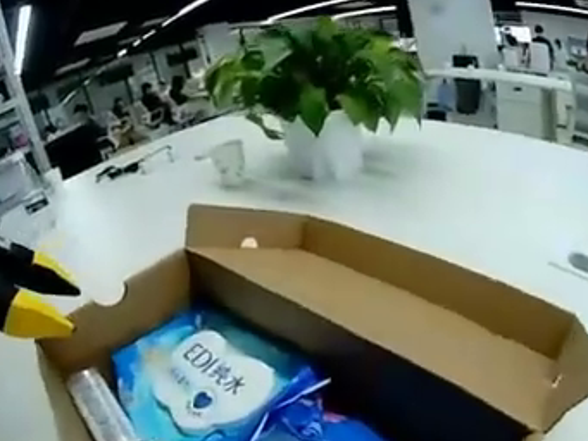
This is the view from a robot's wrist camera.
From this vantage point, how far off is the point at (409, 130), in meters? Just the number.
0.96
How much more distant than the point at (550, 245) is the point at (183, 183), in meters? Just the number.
0.43
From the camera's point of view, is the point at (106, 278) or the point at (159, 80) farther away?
point at (159, 80)
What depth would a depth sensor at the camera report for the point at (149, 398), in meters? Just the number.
0.24
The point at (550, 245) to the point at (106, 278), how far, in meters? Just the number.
0.60
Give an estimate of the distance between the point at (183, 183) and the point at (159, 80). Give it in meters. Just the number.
5.89
